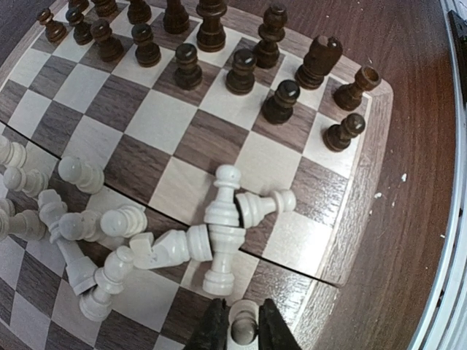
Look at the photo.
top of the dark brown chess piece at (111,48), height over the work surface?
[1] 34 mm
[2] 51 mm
2
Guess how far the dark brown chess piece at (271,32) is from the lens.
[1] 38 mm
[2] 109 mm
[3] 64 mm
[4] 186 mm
2
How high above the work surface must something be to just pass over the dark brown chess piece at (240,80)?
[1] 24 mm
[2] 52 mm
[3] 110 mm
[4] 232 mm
2
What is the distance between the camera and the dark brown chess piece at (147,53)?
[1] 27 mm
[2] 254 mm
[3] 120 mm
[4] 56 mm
3
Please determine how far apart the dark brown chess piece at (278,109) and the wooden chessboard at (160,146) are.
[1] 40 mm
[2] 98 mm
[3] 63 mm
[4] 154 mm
3
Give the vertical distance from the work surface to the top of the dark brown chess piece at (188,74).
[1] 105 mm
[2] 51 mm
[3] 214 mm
2
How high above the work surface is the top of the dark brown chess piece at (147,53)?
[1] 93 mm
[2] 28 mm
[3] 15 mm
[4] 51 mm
4
